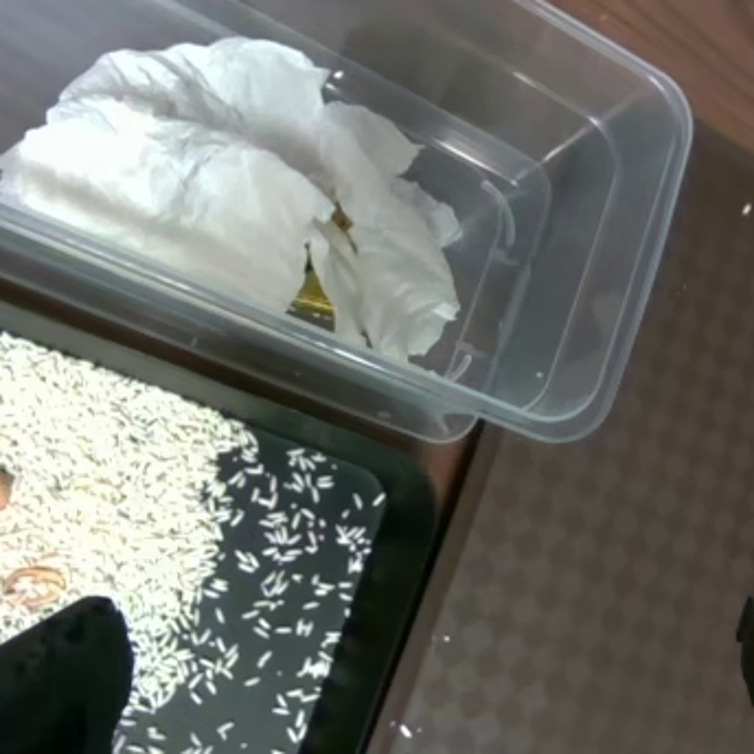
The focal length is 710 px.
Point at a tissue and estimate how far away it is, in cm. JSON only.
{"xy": [193, 158], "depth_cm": 22.1}
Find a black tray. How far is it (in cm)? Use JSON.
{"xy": [373, 474], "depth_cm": 29.9}
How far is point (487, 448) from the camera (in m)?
0.316
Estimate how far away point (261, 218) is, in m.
0.230
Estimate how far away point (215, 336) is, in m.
0.280
